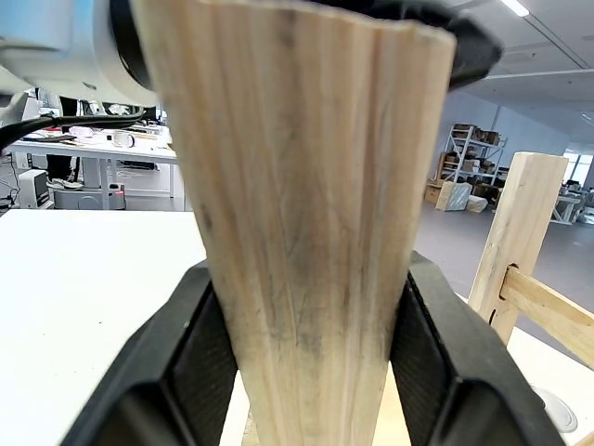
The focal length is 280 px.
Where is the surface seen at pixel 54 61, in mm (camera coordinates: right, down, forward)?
(-106, -73, 116)

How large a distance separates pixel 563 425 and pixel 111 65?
0.420 metres

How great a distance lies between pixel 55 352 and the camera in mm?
252

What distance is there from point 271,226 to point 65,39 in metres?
0.126

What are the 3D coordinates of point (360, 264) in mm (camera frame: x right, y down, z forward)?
(11, 6, 60)

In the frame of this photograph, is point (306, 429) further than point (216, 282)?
Yes

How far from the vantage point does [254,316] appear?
0.220 feet

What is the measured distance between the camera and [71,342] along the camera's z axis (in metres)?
0.266

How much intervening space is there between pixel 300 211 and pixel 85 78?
134 millimetres

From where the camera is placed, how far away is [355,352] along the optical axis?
0.235 feet

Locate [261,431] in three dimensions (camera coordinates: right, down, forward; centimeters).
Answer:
(-1.5, 6.2, 8.9)

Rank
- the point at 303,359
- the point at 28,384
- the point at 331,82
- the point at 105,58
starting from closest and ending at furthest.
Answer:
the point at 331,82, the point at 303,359, the point at 105,58, the point at 28,384

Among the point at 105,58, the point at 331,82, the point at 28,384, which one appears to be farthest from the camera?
the point at 28,384

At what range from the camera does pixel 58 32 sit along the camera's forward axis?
106 millimetres

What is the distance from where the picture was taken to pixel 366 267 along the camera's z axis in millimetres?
61

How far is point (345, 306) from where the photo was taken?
0.064m

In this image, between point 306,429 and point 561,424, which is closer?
point 306,429

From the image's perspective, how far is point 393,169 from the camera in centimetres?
5.5

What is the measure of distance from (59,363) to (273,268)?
29.5 centimetres

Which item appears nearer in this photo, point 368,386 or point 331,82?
point 331,82

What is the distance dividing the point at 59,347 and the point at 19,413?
0.229ft

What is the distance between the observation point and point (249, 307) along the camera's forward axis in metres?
0.066

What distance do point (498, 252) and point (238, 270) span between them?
0.263 m
